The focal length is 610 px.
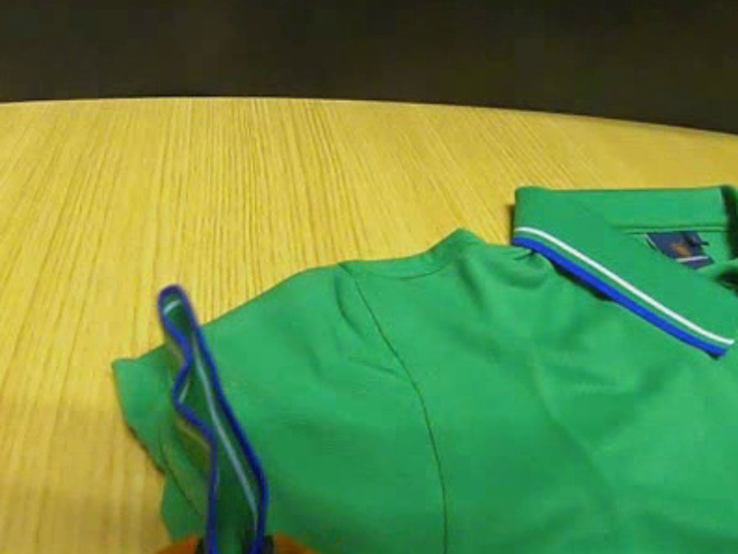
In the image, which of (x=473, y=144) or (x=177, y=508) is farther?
(x=473, y=144)

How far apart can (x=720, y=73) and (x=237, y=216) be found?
368 mm

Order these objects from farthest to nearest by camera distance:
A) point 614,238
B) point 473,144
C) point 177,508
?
1. point 473,144
2. point 614,238
3. point 177,508

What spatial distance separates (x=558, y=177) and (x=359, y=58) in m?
0.130

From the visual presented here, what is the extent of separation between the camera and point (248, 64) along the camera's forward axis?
0.298 meters

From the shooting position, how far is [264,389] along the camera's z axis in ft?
0.586

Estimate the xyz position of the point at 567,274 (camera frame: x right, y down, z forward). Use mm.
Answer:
(84, -1, 240)

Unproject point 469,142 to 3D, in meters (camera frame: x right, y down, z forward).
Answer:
(0.057, -0.082, 0.315)

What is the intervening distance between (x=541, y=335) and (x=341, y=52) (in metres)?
0.200

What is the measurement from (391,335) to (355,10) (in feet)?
0.650

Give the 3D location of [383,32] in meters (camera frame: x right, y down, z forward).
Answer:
(0.013, -0.149, 0.299)

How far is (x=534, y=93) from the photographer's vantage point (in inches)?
13.82

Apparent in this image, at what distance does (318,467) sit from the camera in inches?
6.44

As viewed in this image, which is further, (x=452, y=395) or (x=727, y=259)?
(x=727, y=259)

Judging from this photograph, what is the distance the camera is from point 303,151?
28.0 cm

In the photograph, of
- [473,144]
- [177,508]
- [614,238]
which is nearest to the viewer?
[177,508]

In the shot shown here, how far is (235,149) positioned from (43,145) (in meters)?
0.095

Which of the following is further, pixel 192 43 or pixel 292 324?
pixel 192 43

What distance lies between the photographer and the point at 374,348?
199 mm

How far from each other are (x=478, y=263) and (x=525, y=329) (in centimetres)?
3.4

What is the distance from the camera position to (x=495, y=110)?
35.5 centimetres

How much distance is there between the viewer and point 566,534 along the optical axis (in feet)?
0.529

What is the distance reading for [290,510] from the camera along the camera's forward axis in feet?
0.501
